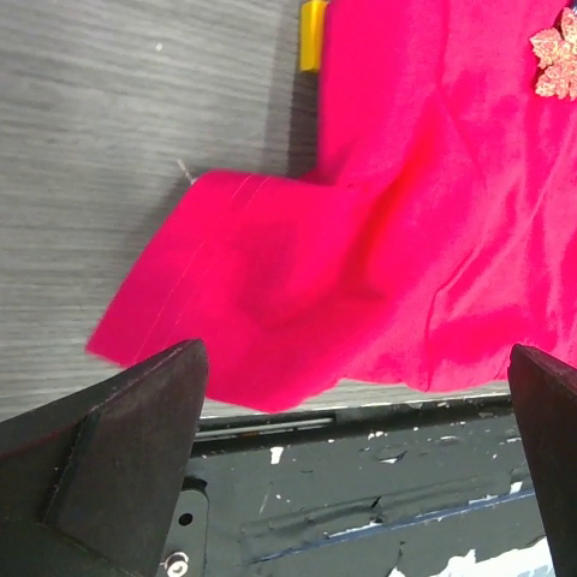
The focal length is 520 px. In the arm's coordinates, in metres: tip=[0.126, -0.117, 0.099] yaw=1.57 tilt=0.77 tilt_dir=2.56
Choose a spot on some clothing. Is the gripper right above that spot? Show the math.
Clothing: at (483, 222)
Where the gripper would land: (281, 302)
Offset right in the image: about 0.110 m
Offset up in the image: about 0.024 m
Image right, in the arm's axes = (cos(yaw), sin(yaw)) = (cos(1.57), sin(1.57)) = (0.001, 1.000)
Image up, in the arm's axes = (-sin(yaw), cos(yaw)) = (-1.000, 0.001)
Move = offset right * image right + offset up * image up = 0.110 * (0.001, 1.000) + 0.024 * (-1.000, 0.001) = (-0.024, 0.110) m
Goal = tip + move = (0.126, -0.117) + (-0.024, 0.110) = (0.102, -0.007) m
Length of the move = sqrt((-0.024)^2 + 0.110^2) = 0.113 m
Lined up (within 0.02 m)? 0.113 >= 0.02, so no
